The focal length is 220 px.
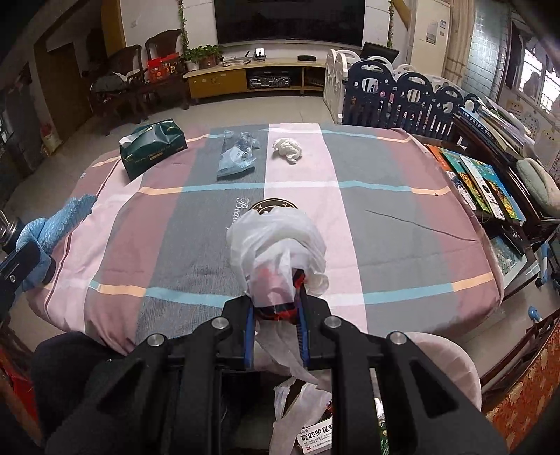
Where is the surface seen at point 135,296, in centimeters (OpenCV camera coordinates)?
(-19.3, 9.3, 23.5)

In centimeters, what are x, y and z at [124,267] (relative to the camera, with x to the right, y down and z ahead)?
(-23.4, 6.2, 26.6)

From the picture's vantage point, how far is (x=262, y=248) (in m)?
0.10

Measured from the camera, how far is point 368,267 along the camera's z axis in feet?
0.87

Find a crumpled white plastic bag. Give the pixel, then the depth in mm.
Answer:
[277, 238], 108 mm

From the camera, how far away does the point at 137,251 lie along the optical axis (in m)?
0.28

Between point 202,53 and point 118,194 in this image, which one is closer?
point 118,194

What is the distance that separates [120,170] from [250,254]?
535mm

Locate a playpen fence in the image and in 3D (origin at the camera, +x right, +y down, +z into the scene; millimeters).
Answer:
(403, 98), at (929, -953, 1184)

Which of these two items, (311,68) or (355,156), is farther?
(311,68)

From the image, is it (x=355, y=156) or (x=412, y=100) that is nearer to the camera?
(x=355, y=156)

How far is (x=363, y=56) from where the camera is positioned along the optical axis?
5.814 ft

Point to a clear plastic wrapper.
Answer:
(236, 156)

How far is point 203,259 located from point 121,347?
175mm

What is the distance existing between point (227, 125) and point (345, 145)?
1439mm

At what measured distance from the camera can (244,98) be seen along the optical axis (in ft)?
6.52

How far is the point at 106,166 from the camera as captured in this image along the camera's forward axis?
45.9cm

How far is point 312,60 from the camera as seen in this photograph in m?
1.81

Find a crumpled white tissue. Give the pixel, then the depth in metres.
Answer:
(289, 149), 0.401 metres

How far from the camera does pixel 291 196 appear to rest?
1.147ft
